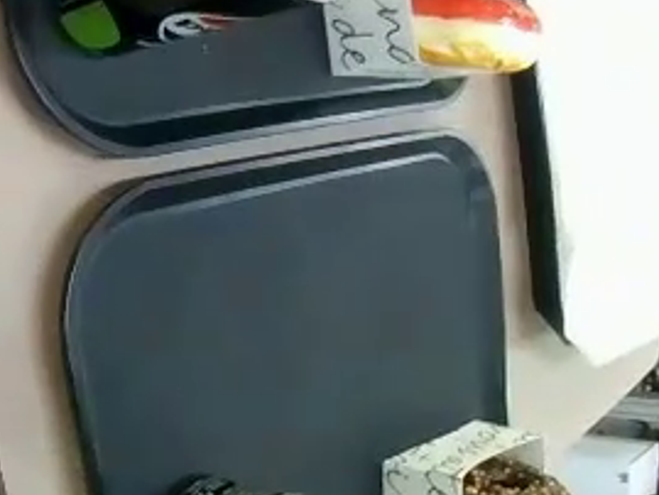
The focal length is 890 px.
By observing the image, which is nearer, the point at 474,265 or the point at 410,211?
the point at 410,211

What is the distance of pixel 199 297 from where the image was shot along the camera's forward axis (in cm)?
39.5

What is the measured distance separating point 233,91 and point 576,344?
0.356m

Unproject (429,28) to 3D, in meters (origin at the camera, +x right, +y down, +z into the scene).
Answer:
(0.052, -0.110, 0.436)

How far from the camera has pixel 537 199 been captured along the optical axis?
631 millimetres

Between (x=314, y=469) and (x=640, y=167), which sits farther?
(x=640, y=167)

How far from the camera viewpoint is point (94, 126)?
349mm

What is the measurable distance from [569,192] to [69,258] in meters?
0.396

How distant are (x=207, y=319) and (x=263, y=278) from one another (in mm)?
42

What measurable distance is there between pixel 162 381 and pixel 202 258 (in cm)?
5.8

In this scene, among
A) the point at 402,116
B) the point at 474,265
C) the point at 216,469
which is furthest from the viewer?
the point at 474,265

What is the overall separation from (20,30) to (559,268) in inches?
16.77

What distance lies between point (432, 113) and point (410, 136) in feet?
0.114

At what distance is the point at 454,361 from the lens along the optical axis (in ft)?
1.862

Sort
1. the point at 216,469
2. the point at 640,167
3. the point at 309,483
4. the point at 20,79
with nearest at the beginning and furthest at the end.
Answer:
the point at 20,79 < the point at 216,469 < the point at 309,483 < the point at 640,167

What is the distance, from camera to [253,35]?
0.424 meters

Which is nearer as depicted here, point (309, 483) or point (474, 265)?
point (309, 483)

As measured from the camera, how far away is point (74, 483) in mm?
342

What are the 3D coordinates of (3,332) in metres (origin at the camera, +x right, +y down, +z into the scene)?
(-0.122, 0.031, 0.317)

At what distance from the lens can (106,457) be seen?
0.352 meters

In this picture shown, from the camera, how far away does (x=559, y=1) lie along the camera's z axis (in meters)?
0.634

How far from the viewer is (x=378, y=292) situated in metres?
0.503

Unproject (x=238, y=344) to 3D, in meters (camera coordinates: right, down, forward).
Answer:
(-0.042, 0.045, 0.414)
